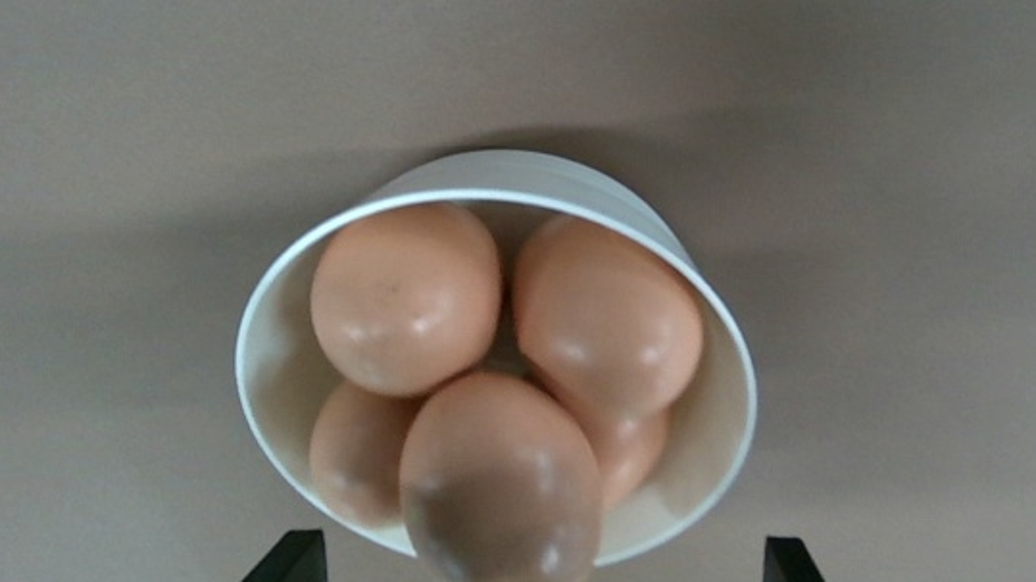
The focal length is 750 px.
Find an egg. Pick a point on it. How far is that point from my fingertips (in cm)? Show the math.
Where the fingertips would meet: pixel (551, 550), depth ≈ 16.4 cm
Egg: pixel (500, 492), depth ≈ 14.9 cm
Ahead = object depth - fingertip depth = 14.9 - 16.4 = -1.5 cm
Right of the fingertips ≈ -0.9 cm
Down from the fingertips ≈ -1.7 cm
Total distance = sqrt(ahead^2 + right^2 + down^2) = sqrt((-1.5)^2 + (-0.9)^2 + (-1.7)^2) = 2.4 cm
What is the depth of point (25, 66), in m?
0.176
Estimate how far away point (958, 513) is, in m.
0.263
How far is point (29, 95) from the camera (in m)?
0.180
